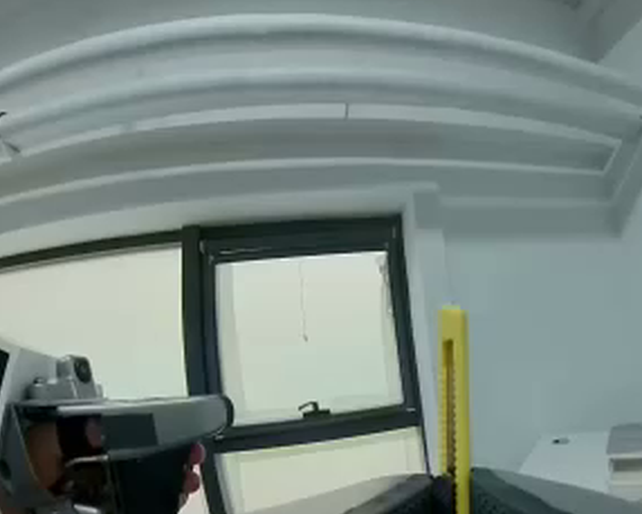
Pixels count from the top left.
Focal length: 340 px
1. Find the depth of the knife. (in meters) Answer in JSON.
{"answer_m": 0.09}
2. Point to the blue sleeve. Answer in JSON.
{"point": null}
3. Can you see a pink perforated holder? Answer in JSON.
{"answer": false}
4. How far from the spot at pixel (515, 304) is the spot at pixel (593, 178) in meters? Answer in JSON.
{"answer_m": 0.84}
